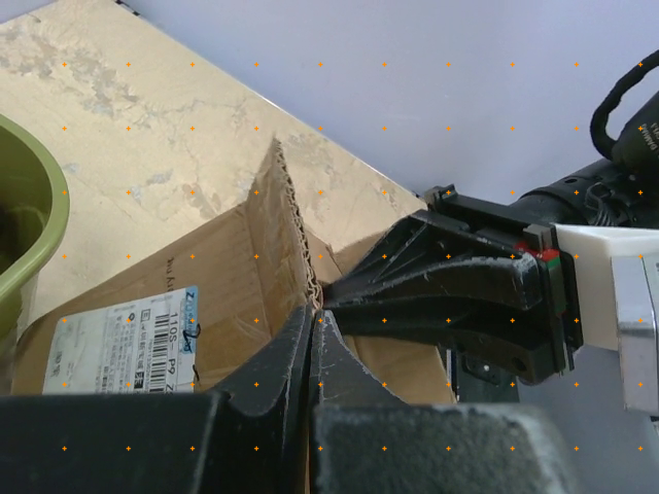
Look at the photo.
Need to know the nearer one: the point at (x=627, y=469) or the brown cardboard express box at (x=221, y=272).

The brown cardboard express box at (x=221, y=272)

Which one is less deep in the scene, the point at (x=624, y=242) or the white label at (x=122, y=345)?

The point at (x=624, y=242)

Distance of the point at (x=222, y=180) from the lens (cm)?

~55.0 centimeters

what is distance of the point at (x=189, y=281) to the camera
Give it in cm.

~20.7 centimeters

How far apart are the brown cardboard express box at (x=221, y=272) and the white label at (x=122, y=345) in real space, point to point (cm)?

~7.4 centimeters

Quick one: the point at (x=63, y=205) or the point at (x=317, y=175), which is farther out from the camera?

The point at (x=317, y=175)

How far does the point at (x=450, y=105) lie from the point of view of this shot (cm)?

~71.2 centimeters

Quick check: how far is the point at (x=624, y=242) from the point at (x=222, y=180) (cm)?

~49.1 centimeters

